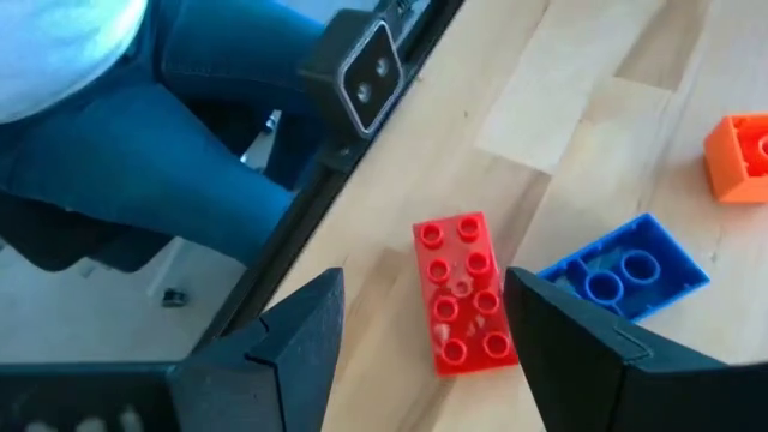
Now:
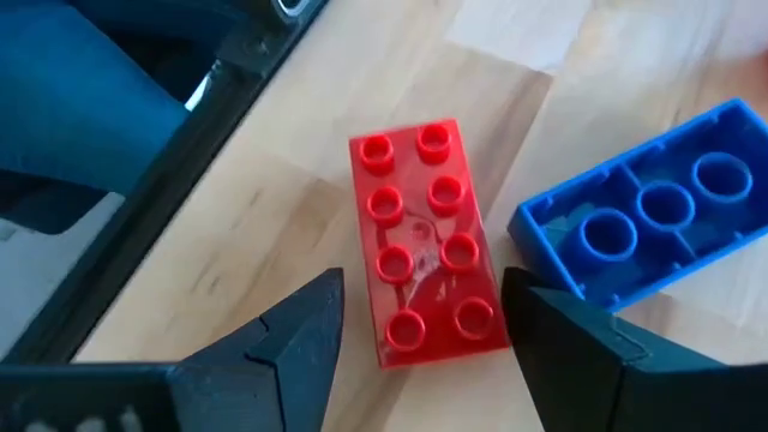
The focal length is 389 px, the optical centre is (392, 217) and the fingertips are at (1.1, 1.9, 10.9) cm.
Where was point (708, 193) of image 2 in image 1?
[631, 278]
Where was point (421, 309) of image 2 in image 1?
[463, 338]
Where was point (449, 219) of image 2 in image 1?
[479, 280]
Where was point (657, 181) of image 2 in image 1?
[599, 269]
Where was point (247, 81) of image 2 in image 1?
[334, 175]
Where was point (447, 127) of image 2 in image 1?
[477, 219]
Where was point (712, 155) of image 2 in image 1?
[633, 252]
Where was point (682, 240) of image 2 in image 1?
[617, 309]
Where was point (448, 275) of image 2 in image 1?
[479, 316]
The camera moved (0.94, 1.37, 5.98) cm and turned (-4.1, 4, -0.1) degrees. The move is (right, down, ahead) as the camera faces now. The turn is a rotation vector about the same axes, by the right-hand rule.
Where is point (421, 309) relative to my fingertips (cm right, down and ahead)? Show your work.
Same point in image 1: (463, 338)
Lens distortion: small
Corrected for the turn = (463, 338) rotated by (4.1, -4, 0.1) degrees = (434, 307)
Parallax in x = 434 - 421 = 13 px
Pixels from centre = 434 - 392 = 42 px
Depth = (focal length * move right - pixels from centre * move ahead) / parallax = (389 * 0.94 - 42 * 5.98) / 13 = (365.66 - 251.16) / 13 = 114.5 / 13 = 8.8 cm
Right of the camera = (x - centre x) * depth / focal length = (421 - 392) * 8.8 / 389 = 0.7 cm
Down from the camera = (y - centre y) * depth / focal length = (309 - 217) * 8.8 / 389 = 2.1 cm
From the fingertips = (right, down, depth) - fingertips = (0.7, 2.1, 8.8) - (1.1, 1.9, 10.9) = (-0.4, 0.2, -2.1) cm
Between the fingers? yes
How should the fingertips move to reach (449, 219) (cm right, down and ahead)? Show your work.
Same point in image 1: (479, 280)
Lens distortion: small
Corrected for the turn = (479, 280) rotated by (4.1, -4, 0.1) degrees = (450, 251)
Parallax in y = 251 - 219 = 32 px
Pixels from centre = 251 - 217 = 34 px
Depth = (focal length * move down - pixels from centre * move ahead) / parallax = (389 * 1.37 - 34 * 5.98) / 32 = (532.93 - 203.32) / 32 = 329.61 / 32 = 10.3 cm
Right of the camera = (x - centre x) * depth / focal length = (449 - 392) * 10.3 / 389 = 1.5 cm
Down from the camera = (y - centre y) * depth / focal length = (219 - 217) * 10.3 / 389 = 0.1 cm
From the fingertips = (right, down, depth) - fingertips = (1.5, 0.1, 10.3) - (1.1, 1.9, 10.9) = (0.4, -1.8, -0.6) cm
Between the fingers? no
